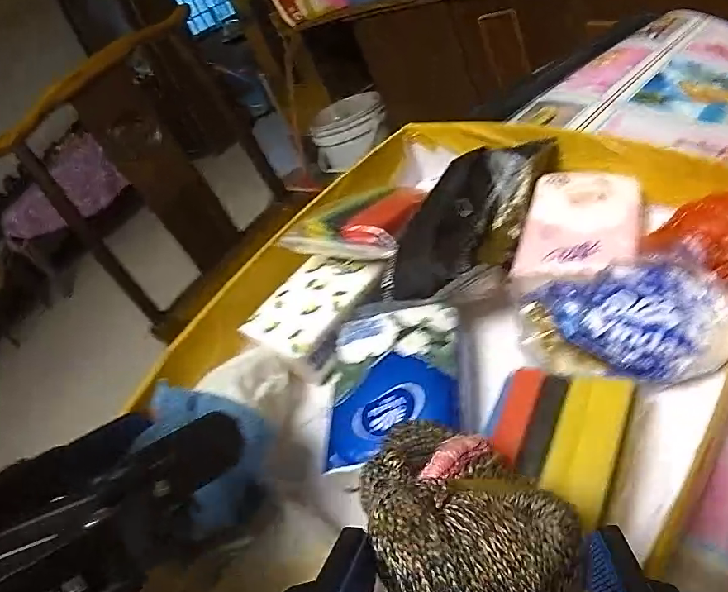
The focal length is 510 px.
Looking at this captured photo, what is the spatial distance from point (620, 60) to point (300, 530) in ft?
1.468

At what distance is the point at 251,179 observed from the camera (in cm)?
267.2

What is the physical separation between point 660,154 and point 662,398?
12.6 centimetres

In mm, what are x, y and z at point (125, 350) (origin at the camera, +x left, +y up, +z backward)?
(1073, -180, -2090)

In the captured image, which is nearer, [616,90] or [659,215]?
[659,215]

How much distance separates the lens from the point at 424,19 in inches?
53.19

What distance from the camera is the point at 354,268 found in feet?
0.814

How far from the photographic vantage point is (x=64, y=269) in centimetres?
334.2

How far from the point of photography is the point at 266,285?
272 mm

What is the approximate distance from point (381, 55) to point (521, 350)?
1.603m

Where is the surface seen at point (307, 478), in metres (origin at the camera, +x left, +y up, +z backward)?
(0.024, -0.071, -0.194)

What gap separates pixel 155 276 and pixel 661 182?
2535 millimetres

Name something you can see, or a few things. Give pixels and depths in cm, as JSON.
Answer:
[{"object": "speckled brown knit ball", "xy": [474, 546], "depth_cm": 10.2}, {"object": "blue-printed bag", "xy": [631, 322], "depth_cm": 15.4}]

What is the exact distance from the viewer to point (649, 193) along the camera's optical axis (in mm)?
220

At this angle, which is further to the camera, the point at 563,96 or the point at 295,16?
the point at 295,16

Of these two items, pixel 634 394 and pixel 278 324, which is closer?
pixel 634 394

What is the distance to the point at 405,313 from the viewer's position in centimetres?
20.8

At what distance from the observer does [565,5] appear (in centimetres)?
114.8
